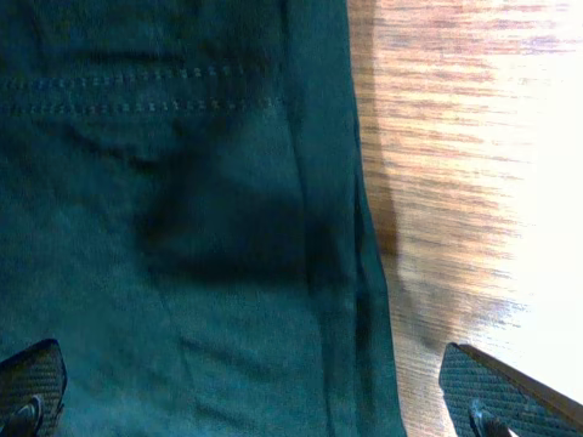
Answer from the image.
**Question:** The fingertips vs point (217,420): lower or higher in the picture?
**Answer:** higher

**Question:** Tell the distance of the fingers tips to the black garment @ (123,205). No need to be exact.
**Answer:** 6 cm

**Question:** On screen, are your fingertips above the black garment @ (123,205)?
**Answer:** no

